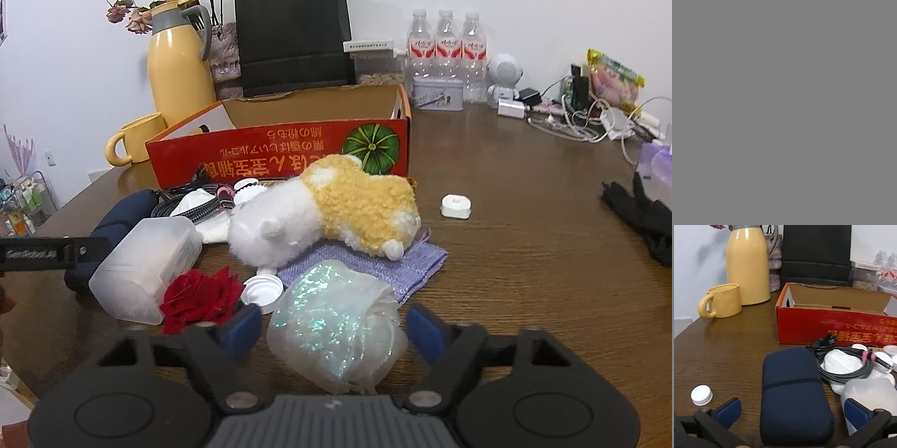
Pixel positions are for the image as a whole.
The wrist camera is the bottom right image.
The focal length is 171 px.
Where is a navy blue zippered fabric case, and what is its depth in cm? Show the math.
Location: (795, 396)
Endpoints: (761, 396), (826, 396)
Span in pixels = 826 - 761 = 65 px
Actual span ≈ 7.0 cm
Depth = focal length * actual span / span in pixels = 171 * 7.0 / 65 = 18.4 cm
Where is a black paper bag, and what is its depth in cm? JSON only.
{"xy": [816, 246], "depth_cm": 52.5}
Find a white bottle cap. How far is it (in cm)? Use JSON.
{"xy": [701, 395], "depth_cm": 19.5}
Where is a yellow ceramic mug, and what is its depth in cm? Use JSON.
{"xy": [724, 304], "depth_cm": 41.1}
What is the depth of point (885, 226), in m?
0.50
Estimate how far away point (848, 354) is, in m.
0.27
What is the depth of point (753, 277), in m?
0.47
